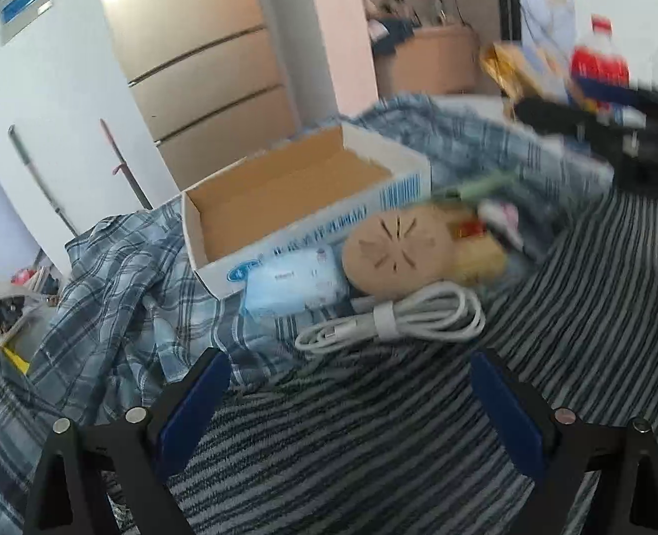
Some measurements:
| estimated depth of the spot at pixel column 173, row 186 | 57.3 inches. |
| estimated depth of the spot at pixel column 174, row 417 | 2.7 inches. |
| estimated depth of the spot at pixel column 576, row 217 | 7.3 inches. |
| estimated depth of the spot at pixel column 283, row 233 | 9.8 inches. |
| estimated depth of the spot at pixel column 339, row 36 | 41.3 inches. |
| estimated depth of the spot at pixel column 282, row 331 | 9.1 inches. |
